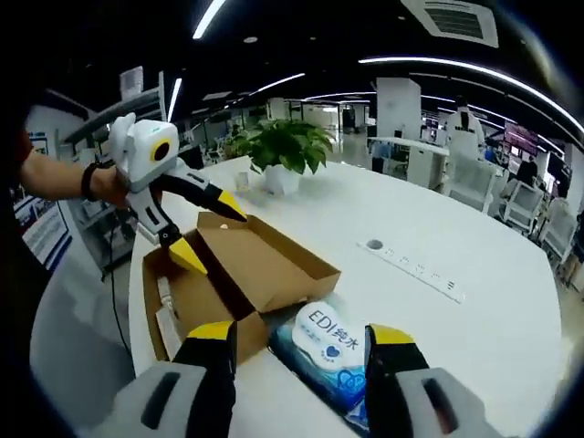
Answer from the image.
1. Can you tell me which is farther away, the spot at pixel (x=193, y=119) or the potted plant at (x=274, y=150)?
The spot at pixel (x=193, y=119)
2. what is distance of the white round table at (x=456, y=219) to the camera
0.53 meters
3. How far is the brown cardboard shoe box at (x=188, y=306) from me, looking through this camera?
0.32 meters
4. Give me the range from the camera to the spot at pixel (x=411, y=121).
3.90 meters
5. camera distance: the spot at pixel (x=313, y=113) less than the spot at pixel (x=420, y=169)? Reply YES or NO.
NO
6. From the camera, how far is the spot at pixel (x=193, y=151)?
2.25 meters
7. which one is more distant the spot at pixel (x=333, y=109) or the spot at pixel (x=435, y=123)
The spot at pixel (x=333, y=109)
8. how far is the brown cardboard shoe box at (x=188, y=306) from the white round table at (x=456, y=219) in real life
0.84 meters
